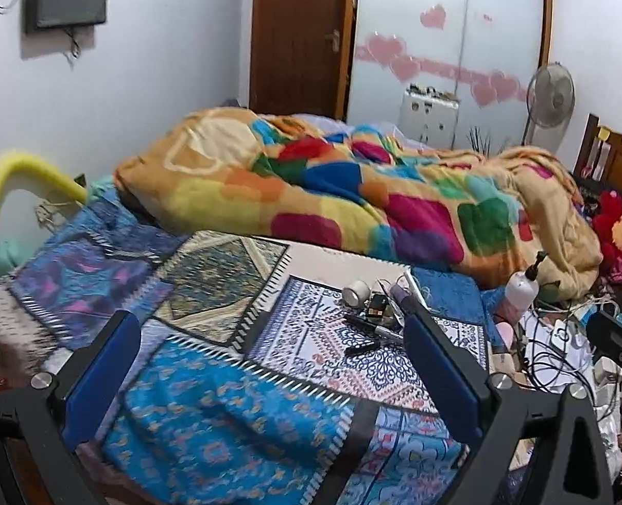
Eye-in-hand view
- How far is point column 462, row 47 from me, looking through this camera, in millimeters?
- 1691mm
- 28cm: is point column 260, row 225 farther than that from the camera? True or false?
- true
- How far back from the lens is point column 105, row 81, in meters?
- 1.086m
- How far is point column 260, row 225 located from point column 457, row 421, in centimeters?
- 56.4cm
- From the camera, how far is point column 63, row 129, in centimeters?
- 93.6cm
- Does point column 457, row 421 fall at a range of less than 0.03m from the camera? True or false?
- false
